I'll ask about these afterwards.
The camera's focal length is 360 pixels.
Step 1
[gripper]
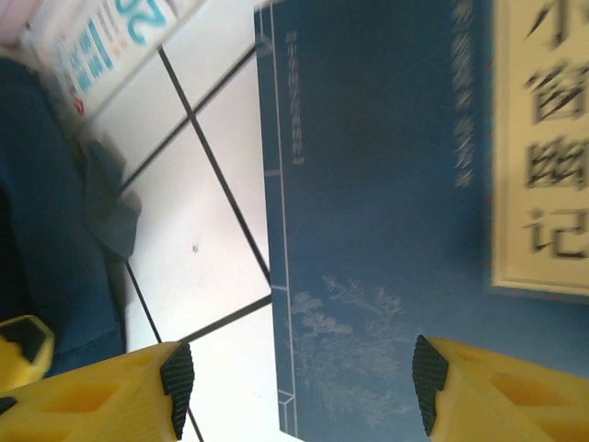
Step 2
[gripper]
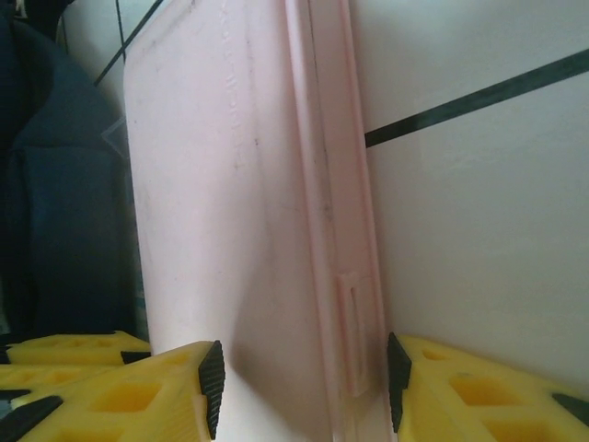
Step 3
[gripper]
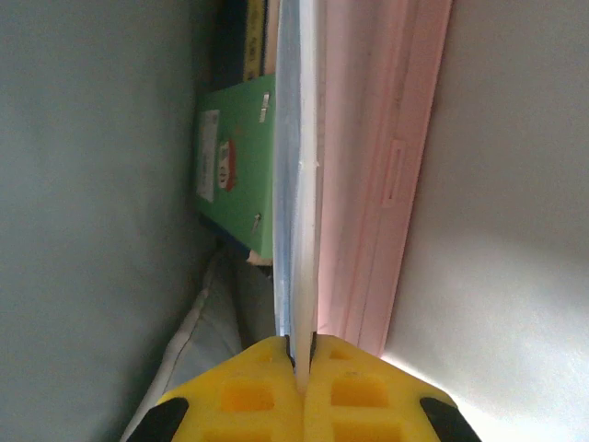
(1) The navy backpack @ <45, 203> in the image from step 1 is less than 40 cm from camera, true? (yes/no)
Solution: Yes.
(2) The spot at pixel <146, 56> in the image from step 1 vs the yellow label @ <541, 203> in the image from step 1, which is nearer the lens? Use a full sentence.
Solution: Comparing how far the spot at pixel <146, 56> in the image from step 1 and the yellow label @ <541, 203> in the image from step 1 are from the camera, the nearer is the yellow label @ <541, 203> in the image from step 1.
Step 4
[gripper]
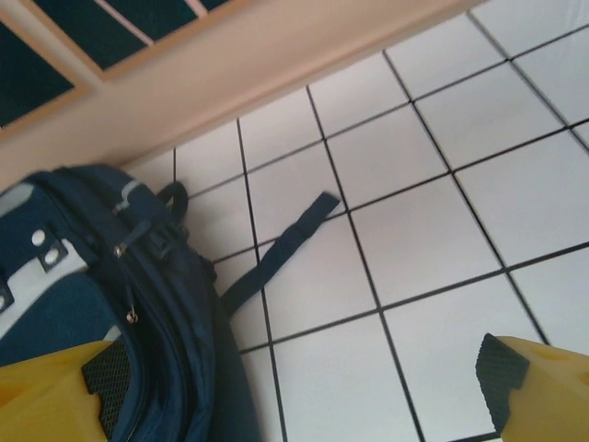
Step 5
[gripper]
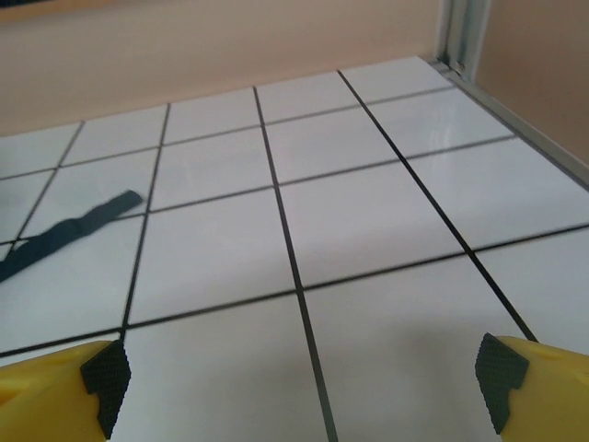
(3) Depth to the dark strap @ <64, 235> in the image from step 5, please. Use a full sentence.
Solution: From the look of it, the dark strap @ <64, 235> in the image from step 5 is 26.1 cm from the camera.
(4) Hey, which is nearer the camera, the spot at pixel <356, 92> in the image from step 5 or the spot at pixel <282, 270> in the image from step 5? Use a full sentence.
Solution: Comparing how far the spot at pixel <356, 92> in the image from step 5 and the spot at pixel <282, 270> in the image from step 5 are from the camera, the nearer is the spot at pixel <282, 270> in the image from step 5.
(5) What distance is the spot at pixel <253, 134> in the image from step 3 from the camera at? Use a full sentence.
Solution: The camera is separated from the spot at pixel <253, 134> in the image from step 3 by 20.2 cm.
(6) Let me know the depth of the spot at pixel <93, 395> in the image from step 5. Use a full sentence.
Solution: The spot at pixel <93, 395> in the image from step 5 sits 8.0 cm from the camera.
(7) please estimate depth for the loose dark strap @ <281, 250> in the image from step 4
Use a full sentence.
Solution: The loose dark strap @ <281, 250> in the image from step 4 appears at a camera distance of 35.6 cm.
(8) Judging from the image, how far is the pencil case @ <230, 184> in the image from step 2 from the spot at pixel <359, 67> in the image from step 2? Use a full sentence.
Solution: The pencil case @ <230, 184> in the image from step 2 and the spot at pixel <359, 67> in the image from step 2 are 4.8 cm apart.
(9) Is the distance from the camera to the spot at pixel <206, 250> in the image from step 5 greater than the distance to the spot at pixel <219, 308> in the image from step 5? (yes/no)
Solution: Yes.
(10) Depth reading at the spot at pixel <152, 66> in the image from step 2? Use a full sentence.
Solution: The image puts the spot at pixel <152, 66> in the image from step 2 at a depth of 11.5 cm.
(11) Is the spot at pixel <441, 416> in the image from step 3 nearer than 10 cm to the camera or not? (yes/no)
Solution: Yes.
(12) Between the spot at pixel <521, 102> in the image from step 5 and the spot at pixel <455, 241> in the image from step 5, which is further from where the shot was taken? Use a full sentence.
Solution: From the camera's viewpoint, the farther of the spot at pixel <455, 241> in the image from step 5 and the spot at pixel <521, 102> in the image from step 5 is the spot at pixel <521, 102> in the image from step 5.
